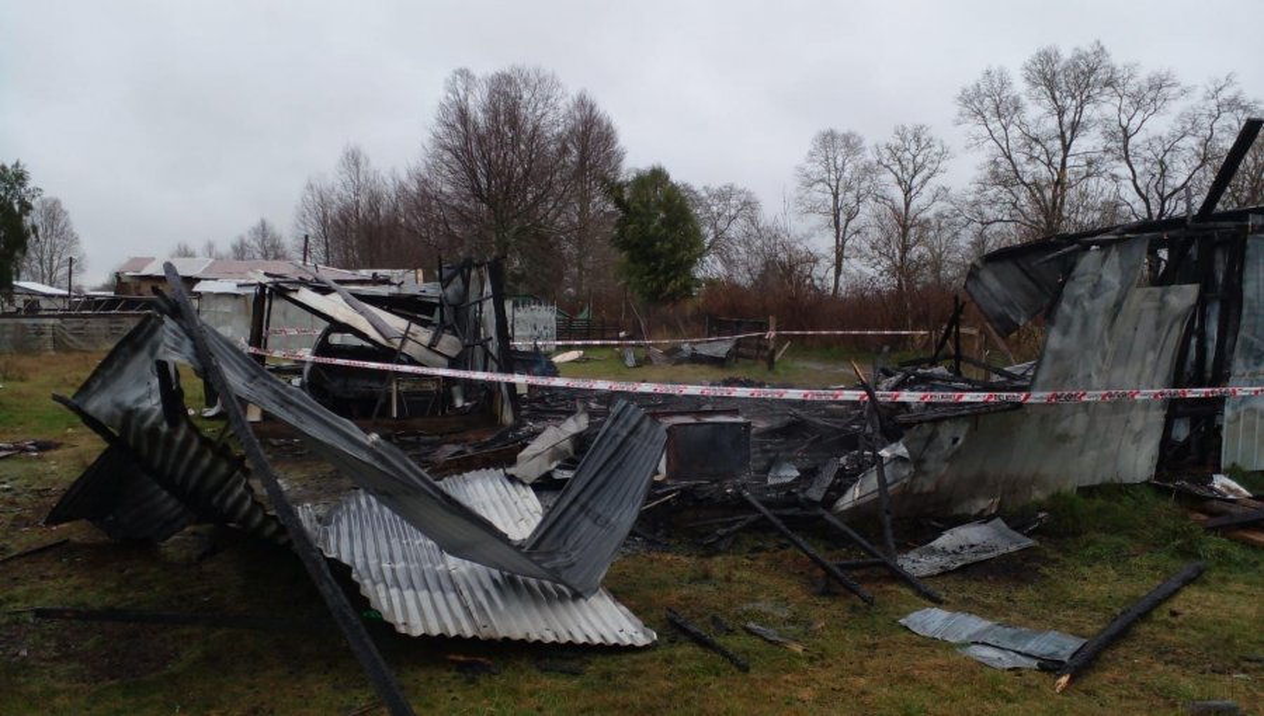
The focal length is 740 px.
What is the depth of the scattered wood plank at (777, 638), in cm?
417.2
